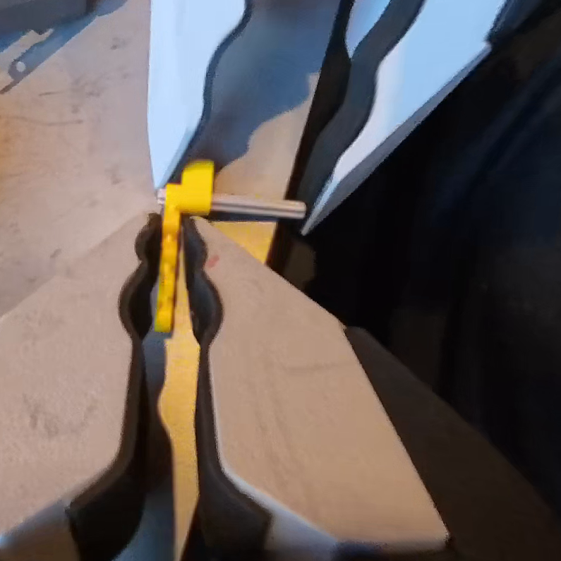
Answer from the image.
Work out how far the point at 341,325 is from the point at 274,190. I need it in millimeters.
I get 70 mm.

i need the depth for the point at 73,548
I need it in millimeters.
Its depth is about 66 mm.

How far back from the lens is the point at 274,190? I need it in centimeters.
Close to 16.0 cm.

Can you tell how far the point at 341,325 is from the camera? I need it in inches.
Its depth is about 3.9 in.

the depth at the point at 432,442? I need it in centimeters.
It's 8.1 cm away.

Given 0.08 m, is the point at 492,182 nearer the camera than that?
no

